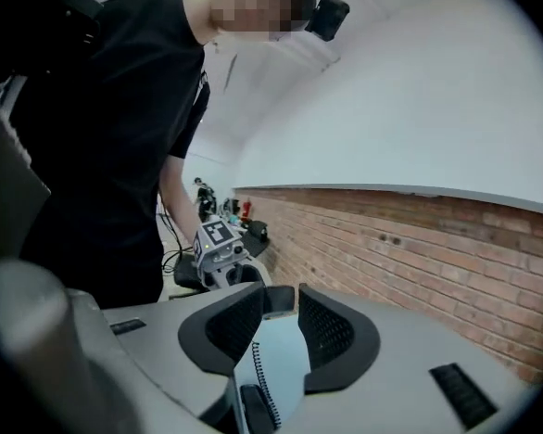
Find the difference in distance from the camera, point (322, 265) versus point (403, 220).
Something like 14.4 in.

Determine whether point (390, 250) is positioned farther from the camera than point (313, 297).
Yes.

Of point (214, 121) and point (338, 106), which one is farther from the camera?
Point (214, 121).

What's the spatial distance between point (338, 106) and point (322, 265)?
Around 45.7 in, point to point.

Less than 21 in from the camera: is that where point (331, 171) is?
No.

